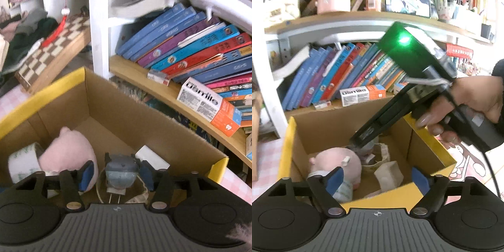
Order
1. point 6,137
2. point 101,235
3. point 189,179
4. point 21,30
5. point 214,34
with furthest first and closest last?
point 21,30 → point 214,34 → point 6,137 → point 189,179 → point 101,235

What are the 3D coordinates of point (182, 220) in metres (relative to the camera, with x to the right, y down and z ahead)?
(0.024, 0.038, 0.046)

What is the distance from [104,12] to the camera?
231 millimetres

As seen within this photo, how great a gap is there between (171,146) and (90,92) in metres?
0.16

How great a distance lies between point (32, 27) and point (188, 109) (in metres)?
0.53

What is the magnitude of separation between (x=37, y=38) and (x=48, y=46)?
129 millimetres

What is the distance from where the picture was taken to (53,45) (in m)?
0.32

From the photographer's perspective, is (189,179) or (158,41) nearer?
(189,179)

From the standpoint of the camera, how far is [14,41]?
31.2cm

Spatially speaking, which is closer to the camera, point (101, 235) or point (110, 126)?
point (101, 235)

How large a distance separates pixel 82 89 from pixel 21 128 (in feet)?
0.39

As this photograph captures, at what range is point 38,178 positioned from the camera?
0.07m

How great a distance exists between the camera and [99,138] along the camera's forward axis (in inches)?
10.68

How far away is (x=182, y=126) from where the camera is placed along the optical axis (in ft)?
0.50

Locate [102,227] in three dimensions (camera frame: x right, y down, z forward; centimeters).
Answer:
(-0.8, 3.8, 4.3)

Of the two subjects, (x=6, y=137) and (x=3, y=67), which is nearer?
(x=6, y=137)

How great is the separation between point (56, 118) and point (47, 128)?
0.93 inches

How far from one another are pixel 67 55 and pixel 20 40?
22.4 centimetres

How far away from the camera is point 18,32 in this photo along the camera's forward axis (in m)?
0.31

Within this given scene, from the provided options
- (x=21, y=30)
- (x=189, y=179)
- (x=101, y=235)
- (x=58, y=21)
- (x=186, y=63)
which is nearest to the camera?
(x=101, y=235)

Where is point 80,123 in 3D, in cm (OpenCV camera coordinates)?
(-9.2, -0.5, 28.6)

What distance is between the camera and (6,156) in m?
0.16

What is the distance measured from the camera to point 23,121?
0.17 m
